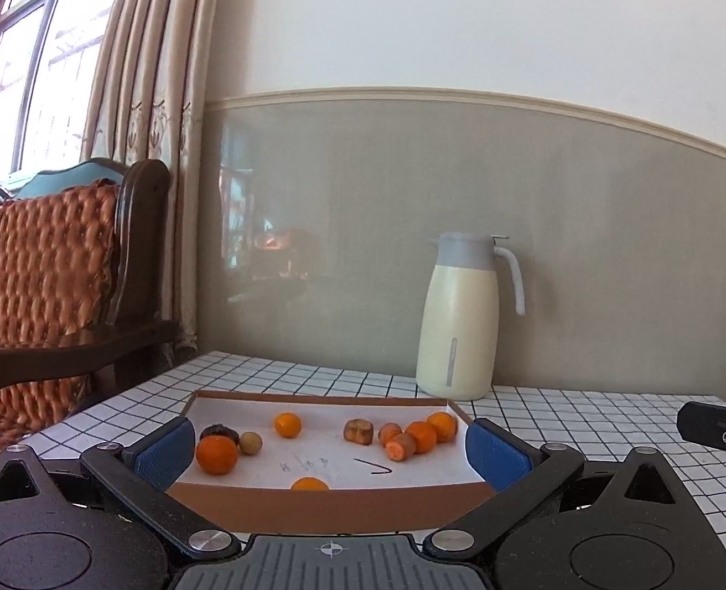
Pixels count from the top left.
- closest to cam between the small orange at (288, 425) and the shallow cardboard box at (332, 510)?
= shallow cardboard box
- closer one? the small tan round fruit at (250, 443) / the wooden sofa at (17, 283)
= small tan round fruit
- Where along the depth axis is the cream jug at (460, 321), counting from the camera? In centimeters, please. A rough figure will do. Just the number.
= 65
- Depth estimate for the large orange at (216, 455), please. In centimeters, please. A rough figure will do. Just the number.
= 36
